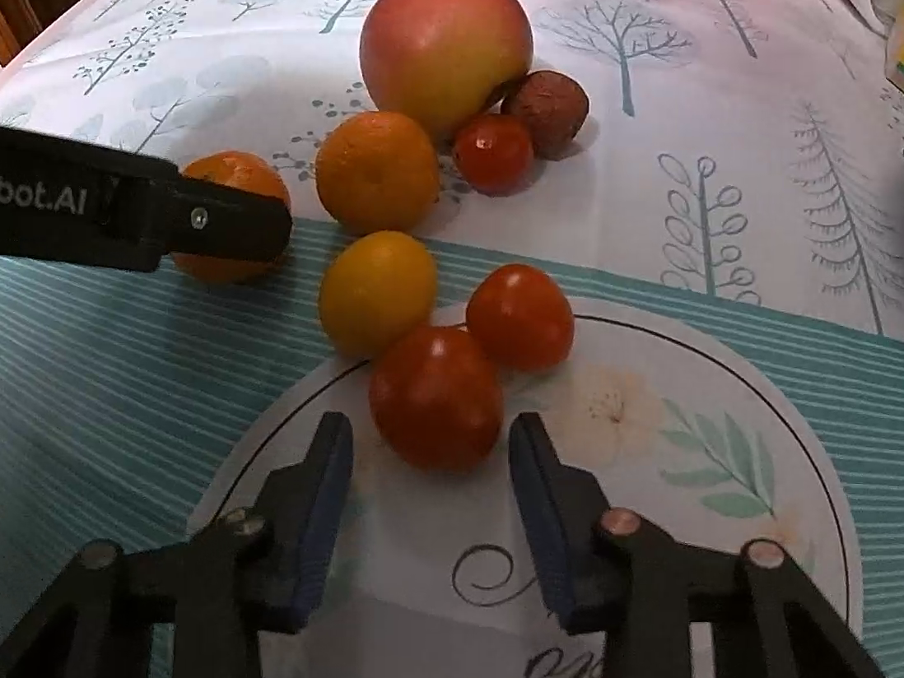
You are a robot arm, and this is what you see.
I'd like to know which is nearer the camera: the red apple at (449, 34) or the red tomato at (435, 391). The red tomato.
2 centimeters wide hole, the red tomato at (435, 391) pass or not No.
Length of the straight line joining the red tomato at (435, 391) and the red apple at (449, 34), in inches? 4.4 inches.
